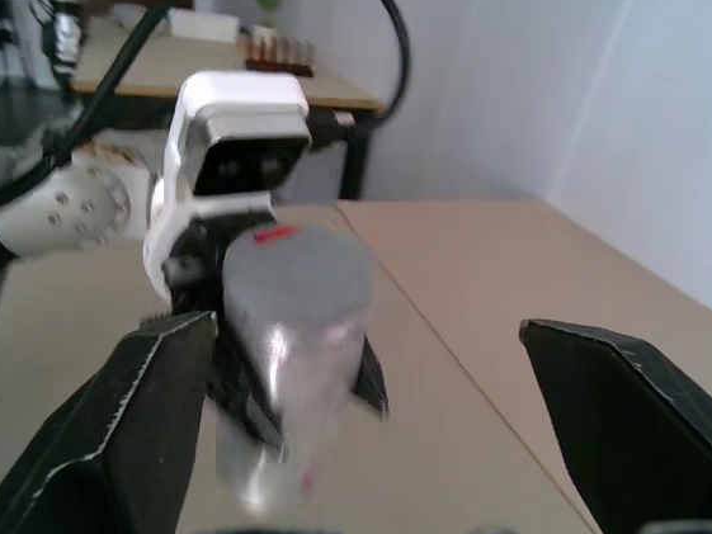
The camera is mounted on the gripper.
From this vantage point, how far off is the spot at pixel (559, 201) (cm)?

Depth: 84.5 cm.

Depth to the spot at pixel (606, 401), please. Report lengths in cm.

Somewhere near 7.7 cm.

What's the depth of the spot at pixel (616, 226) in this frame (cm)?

Around 76.0 cm.

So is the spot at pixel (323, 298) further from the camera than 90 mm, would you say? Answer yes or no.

yes

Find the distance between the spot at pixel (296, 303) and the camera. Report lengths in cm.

13.6 cm, roughly.

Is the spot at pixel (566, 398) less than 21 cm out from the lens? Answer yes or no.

yes

